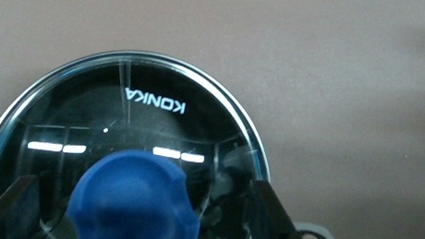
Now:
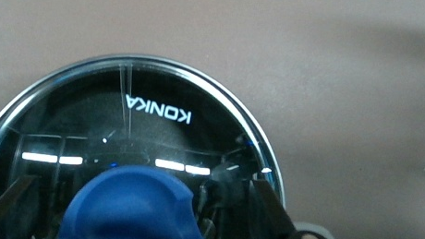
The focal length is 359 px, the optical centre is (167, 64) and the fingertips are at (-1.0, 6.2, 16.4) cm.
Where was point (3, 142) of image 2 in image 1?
[13, 132]
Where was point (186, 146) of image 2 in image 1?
[181, 135]
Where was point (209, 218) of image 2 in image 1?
[202, 200]
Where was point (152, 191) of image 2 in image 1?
[150, 173]
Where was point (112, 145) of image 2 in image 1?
[112, 135]
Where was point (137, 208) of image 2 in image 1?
[136, 187]
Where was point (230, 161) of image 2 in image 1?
[222, 149]
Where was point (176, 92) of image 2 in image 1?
[171, 85]
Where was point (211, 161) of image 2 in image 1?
[204, 150]
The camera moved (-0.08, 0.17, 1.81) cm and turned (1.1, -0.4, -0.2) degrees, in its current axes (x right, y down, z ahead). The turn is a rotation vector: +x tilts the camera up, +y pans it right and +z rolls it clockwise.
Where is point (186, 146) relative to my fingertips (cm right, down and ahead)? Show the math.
Same point in image 1: (181, 135)
Lens distortion: small
With the camera's turn undone = (181, 135) rotated by (-1.1, 0.4, 0.2) degrees = (183, 142)
Parallax in y = 142 - 146 = -4 px, too small to triangulate
Estimated depth ≈ 21.2 cm
Right of the camera = (x - centre x) * depth / focal length = (186 - 167) * 21.2 / 359 = 1.1 cm
Down from the camera = (y - centre y) * depth / focal length = (146 - 64) * 21.2 / 359 = 4.8 cm
From the fingertips = (right, down, depth) - fingertips = (1.1, 4.8, 21.2) - (-1.0, 6.2, 16.4) = (2.1, -1.4, 4.8) cm
Is that point where the fingertips would close? no
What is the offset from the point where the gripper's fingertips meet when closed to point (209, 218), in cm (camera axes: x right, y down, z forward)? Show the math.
Same point in image 1: (202, 200)
Lens distortion: small
With the camera's turn undone = (202, 200) rotated by (-1.1, 0.4, 0.2) degrees = (204, 208)
Parallax in y = 208 - 218 = -10 px
Pixels from centre = 208 - 64 = 144 px
Depth = (focal length * move down - pixels from centre * move ahead) / parallax = (359 * 0.17 - 144 * 1.81) / (-10) = (61.03 - 260.64) / (-10) = -199.61 / (-10) = 20.0 cm
Right of the camera = (x - centre x) * depth / focal length = (209 - 167) * 20.0 / 359 = 2.3 cm
Down from the camera = (y - centre y) * depth / focal length = (218 - 64) * 20.0 / 359 = 8.6 cm
From the fingertips = (right, down, depth) - fingertips = (2.3, 8.6, 20.0) - (-1.0, 6.2, 16.4) = (3.3, 2.4, 3.6) cm
Is that point where the fingertips would close? no
